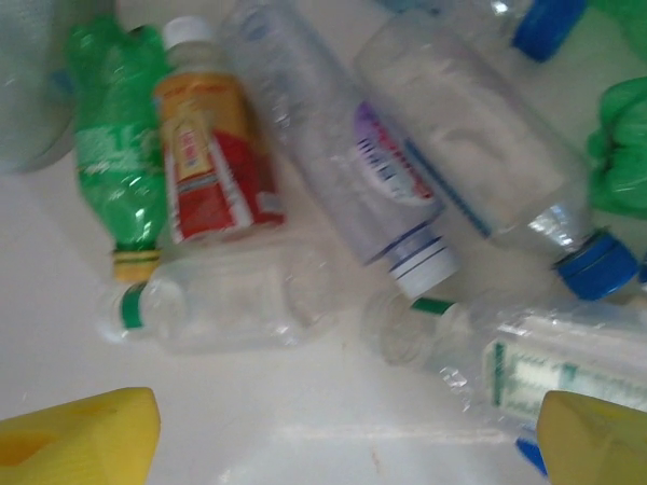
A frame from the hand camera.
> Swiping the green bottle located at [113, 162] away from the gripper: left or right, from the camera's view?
left
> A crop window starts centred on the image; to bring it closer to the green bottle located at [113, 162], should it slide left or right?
left
